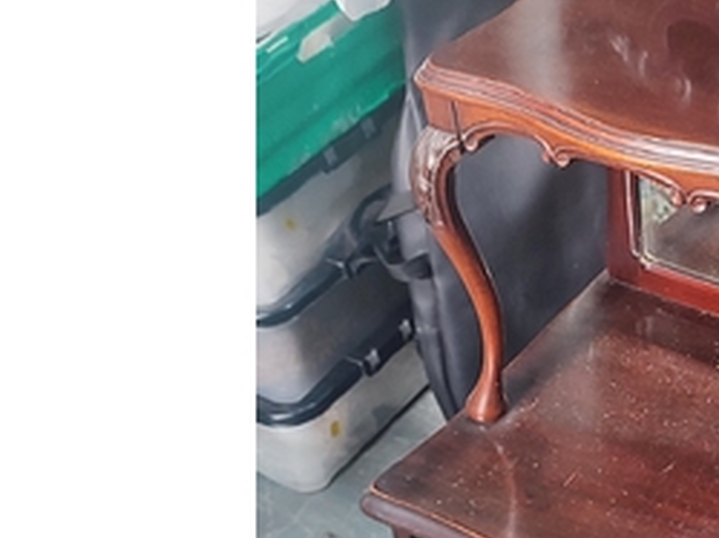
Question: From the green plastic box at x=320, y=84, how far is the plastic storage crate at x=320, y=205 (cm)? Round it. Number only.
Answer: 20

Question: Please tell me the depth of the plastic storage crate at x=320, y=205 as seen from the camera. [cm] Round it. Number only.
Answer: 277

